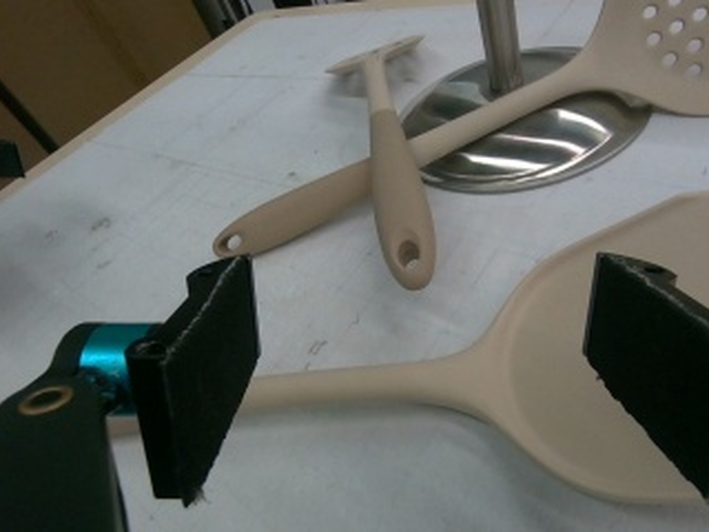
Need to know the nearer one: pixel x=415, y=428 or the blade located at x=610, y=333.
That's the blade located at x=610, y=333.
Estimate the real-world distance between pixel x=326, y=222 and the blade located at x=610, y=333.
I'd say 19.2cm.
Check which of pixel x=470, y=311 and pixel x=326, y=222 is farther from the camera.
Pixel x=326, y=222 is more distant.
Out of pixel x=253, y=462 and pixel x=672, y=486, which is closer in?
Pixel x=672, y=486.
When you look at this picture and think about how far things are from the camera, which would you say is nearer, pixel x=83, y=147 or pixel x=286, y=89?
Pixel x=286, y=89 is nearer.
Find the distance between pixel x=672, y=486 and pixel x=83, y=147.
The distance is about 54.8cm.
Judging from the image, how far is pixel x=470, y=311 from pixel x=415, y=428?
Around 5.3cm.
